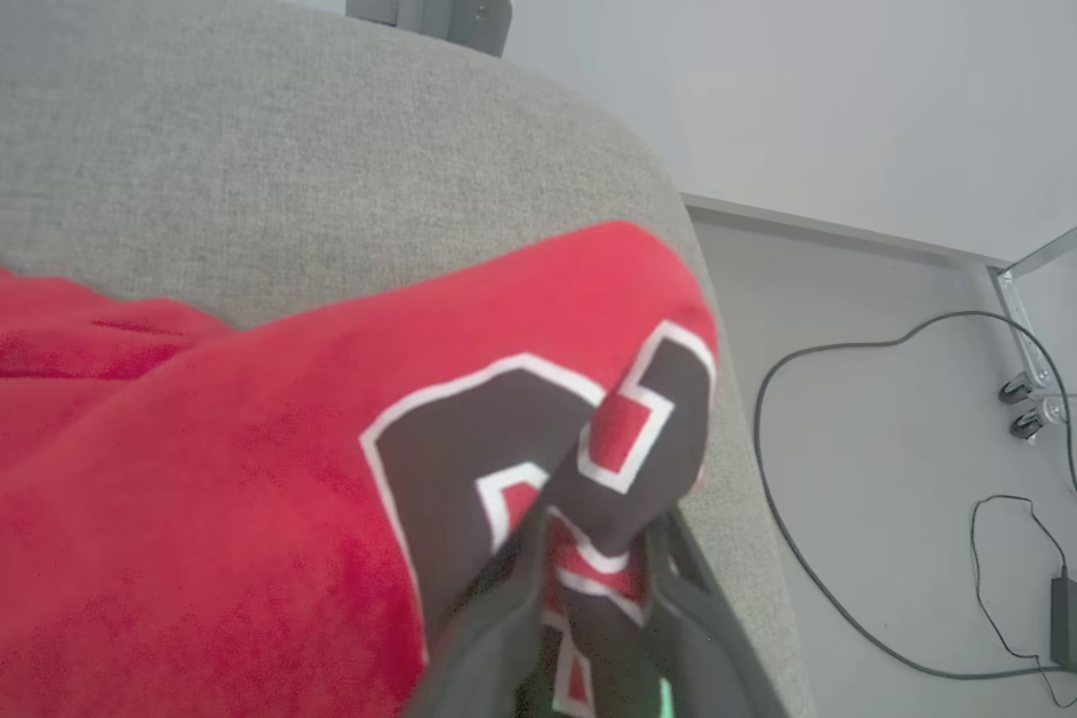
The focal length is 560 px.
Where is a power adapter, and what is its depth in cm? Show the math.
Position in the image: (1070, 601)
Opposite edges: (1074, 583), (1074, 672)
Size in the image = 672 - 583 = 89 px
Real size ≈ 14.3 cm
Distance = focal length · real size / size in the image = 560 · 14.3 / 89 = 90.0 cm
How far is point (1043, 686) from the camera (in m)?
0.839
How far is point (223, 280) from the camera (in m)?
0.181
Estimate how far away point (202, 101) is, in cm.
20.8
